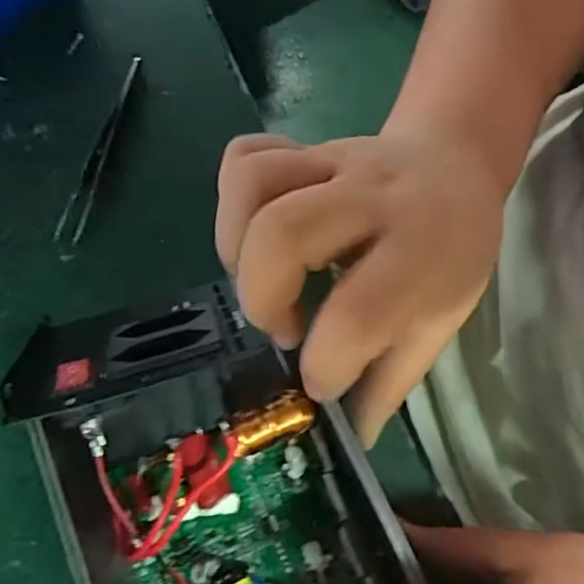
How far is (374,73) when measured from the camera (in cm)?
128.6

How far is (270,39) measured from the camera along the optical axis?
130.0 centimetres

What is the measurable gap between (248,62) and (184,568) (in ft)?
4.102

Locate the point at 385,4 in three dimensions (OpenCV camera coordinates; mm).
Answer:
(220, -676, 1296)

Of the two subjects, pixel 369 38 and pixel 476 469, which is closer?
pixel 476 469

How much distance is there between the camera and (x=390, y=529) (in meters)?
0.178

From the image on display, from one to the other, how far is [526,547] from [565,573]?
22 mm

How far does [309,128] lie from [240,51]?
24.7 cm

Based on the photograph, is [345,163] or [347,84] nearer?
[345,163]

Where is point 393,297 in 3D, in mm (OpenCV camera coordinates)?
(30, 2, 161)

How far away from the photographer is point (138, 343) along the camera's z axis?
0.207 metres

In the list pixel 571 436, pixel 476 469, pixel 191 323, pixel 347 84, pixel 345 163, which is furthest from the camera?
pixel 347 84

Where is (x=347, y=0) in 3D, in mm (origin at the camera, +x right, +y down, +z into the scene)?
(131, -684, 1296)

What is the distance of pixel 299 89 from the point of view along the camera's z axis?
1.300 metres

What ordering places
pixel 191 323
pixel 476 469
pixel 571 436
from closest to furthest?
pixel 191 323 → pixel 571 436 → pixel 476 469

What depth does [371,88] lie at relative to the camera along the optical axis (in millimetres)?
1265

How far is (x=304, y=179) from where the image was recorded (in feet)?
0.584

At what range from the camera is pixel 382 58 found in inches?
50.88

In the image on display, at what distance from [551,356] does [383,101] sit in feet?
3.535

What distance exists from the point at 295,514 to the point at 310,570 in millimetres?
22

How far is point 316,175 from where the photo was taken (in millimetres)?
181

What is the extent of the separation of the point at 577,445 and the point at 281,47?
121.8 centimetres

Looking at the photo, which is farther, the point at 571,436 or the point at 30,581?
the point at 571,436
